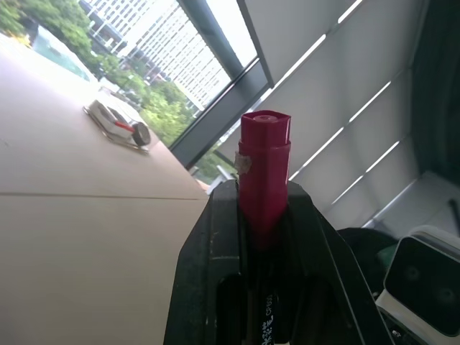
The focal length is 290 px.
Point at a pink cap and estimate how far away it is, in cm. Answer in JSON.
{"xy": [264, 166], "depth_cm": 6.6}
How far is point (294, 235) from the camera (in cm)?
6.5
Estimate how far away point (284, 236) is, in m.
0.068
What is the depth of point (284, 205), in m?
0.071
